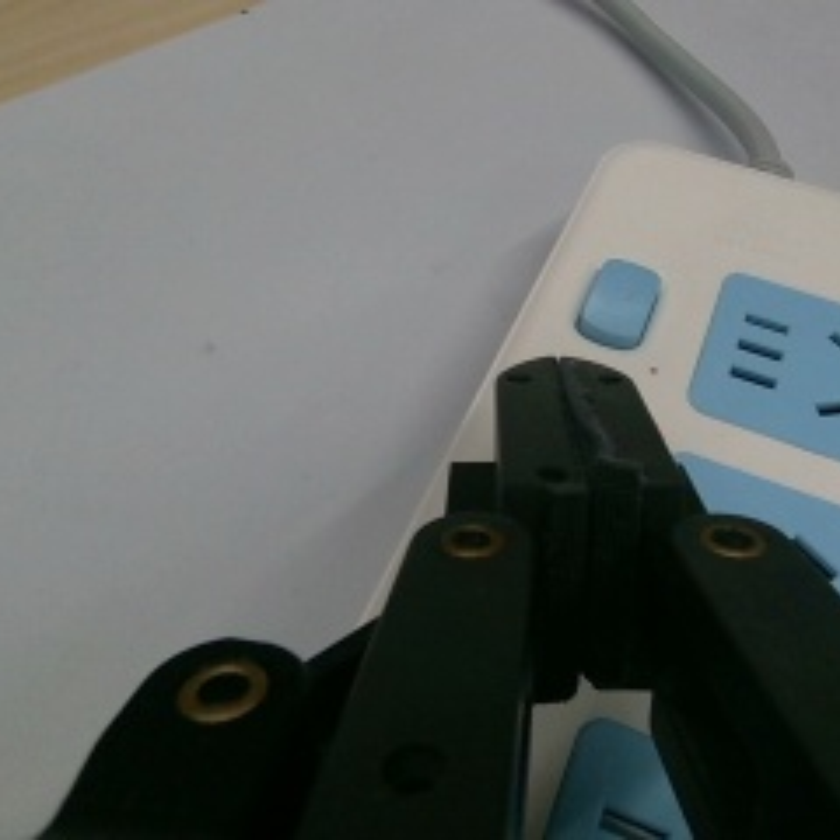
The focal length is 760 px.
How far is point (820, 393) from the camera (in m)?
0.127
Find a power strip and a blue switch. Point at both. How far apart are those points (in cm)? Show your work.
Power strip: pixel (736, 285), depth ~ 13.9 cm
Blue switch: pixel (621, 302), depth ~ 13.4 cm
Offset in the image plane ~ 2.3 cm
Depth offset = 13.9 - 13.4 = 0.5 cm
Straight-line distance = sqrt(offset in the image plane**2 + depth offset**2) = sqrt(2.3**2 + 0.5**2) = 2.4 cm
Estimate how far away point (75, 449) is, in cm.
14.8
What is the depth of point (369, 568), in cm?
13.7
